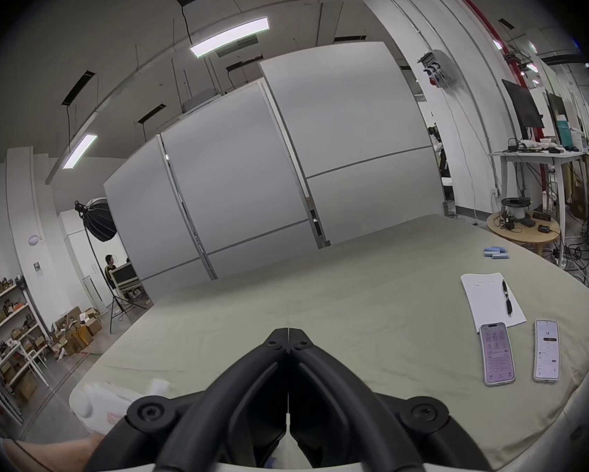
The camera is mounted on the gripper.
Q: Could you check which is nearer to the camera, the pale green cloth at pixel x=351, y=308 or the surface at x=395, y=172?
A: pale green cloth at pixel x=351, y=308
Q: For the surface at x=437, y=355 and the surface at x=253, y=281, which is farther from the camera?
A: surface at x=253, y=281
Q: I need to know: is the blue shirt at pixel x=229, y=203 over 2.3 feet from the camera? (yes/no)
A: Can't see any blue shirt
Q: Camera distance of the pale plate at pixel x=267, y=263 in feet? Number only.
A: Not in frame
Q: Find the depth of the surface at x=237, y=82. (in feet) Number only.
A: 18.7
